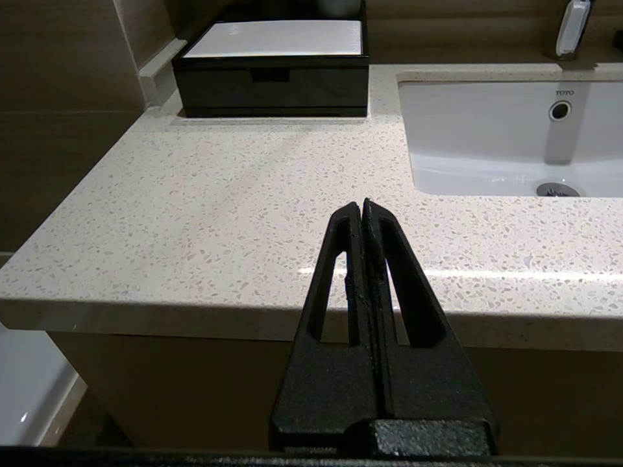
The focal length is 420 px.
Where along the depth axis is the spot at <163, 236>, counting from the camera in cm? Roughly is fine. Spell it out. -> thirty-four centimetres
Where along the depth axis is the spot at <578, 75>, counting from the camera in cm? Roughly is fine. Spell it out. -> fifty-seven centimetres
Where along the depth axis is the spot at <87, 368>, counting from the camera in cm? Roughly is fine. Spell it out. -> thirty-eight centimetres
